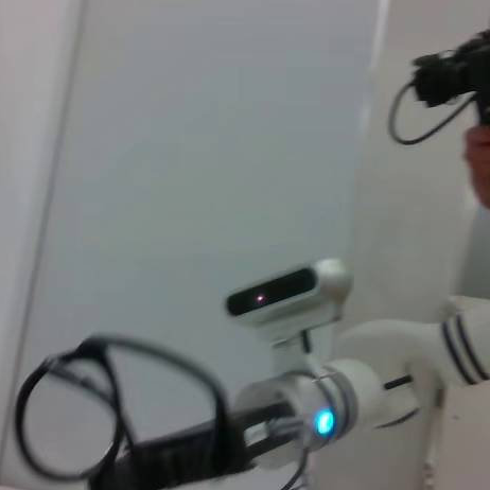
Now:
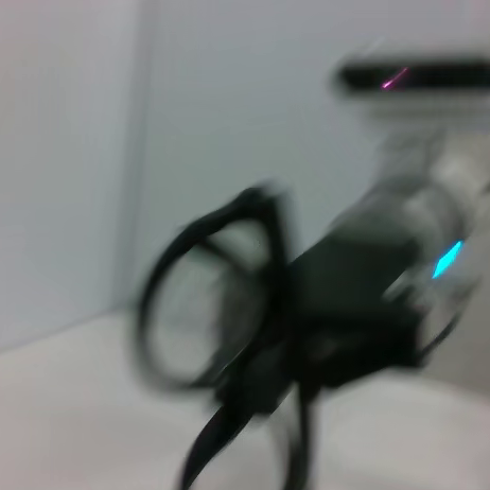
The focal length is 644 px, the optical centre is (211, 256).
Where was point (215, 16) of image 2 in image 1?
[105, 183]
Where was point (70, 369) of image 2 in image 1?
out of view
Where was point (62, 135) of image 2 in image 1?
out of view
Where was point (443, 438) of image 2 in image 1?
out of view
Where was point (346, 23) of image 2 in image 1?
[227, 194]
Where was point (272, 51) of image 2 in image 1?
[159, 216]
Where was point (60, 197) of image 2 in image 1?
out of view
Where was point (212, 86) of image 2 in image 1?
[103, 247]
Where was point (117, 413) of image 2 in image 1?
out of view
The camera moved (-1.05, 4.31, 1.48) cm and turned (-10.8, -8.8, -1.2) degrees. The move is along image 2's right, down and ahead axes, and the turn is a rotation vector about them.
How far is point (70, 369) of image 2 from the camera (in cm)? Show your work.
Same point in image 1: out of view, so can't triangulate
Depth by eye ~ 64.1 cm
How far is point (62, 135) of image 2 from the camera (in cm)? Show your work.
Same point in image 1: out of view, so can't triangulate
Depth by eye ~ 68.6 cm
